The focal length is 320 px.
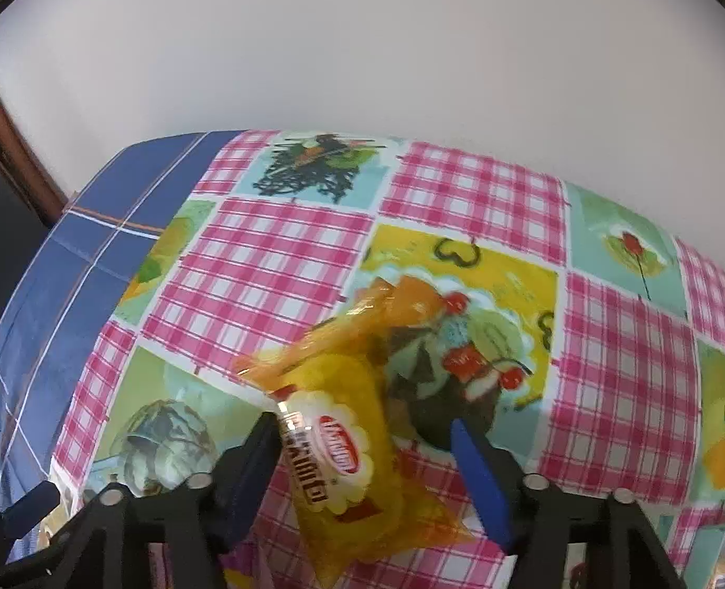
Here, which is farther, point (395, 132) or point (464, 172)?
point (395, 132)

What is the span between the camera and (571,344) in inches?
5.82

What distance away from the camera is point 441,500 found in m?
0.12

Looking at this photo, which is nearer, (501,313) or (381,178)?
(501,313)

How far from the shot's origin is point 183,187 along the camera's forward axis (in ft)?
0.86

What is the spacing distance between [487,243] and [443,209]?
36 millimetres

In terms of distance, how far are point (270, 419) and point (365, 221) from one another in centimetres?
13.9

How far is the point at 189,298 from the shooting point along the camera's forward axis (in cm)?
18.9

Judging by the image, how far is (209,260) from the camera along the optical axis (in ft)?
0.67

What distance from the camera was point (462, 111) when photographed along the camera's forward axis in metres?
0.21

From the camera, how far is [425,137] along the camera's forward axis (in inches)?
9.53

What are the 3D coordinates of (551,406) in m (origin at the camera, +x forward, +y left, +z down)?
(0.134, -0.095, 0.053)

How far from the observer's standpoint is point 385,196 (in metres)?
0.21

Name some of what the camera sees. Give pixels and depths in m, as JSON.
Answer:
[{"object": "yellow snack packet", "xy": [353, 435], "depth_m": 0.095}, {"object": "white wall", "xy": [358, 57], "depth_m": 0.211}, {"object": "pink packet", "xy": [253, 581], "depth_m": 0.086}]

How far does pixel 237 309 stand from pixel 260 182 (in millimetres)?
114

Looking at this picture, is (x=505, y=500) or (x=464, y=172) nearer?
(x=505, y=500)

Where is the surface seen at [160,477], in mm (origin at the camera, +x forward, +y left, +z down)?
(132, 114, 98)

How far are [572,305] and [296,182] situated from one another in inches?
8.07
